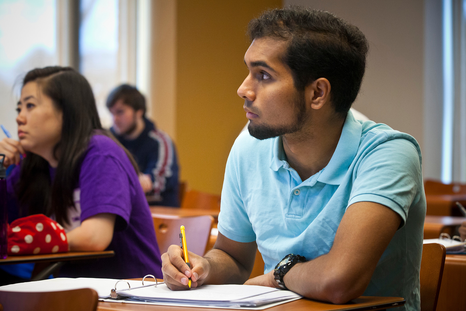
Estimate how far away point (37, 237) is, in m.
2.493
